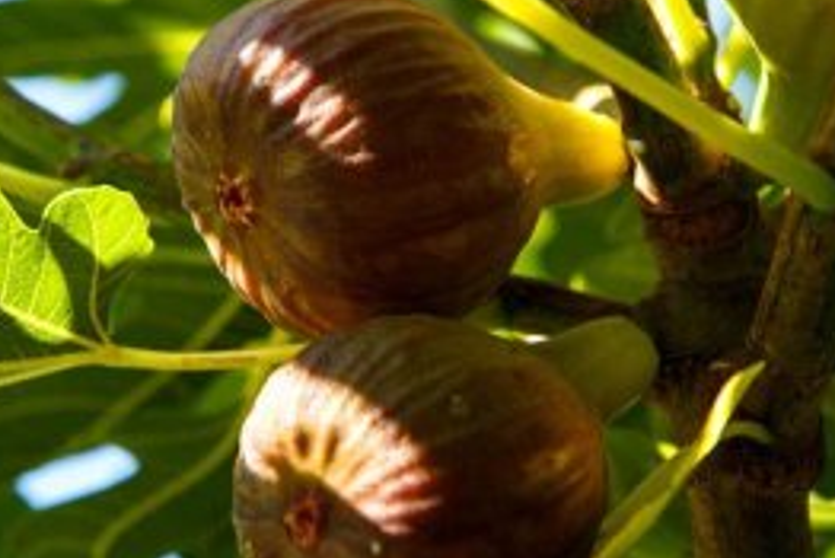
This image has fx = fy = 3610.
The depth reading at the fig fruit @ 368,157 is 47.4 centimeters.
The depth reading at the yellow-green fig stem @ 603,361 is 49.6 centimeters.
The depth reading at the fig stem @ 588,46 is 45.4 centimeters.
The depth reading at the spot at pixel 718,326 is 50.9 centimeters.
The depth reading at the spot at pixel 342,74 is 47.9 centimeters.
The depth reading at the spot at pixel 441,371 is 46.4 centimeters.
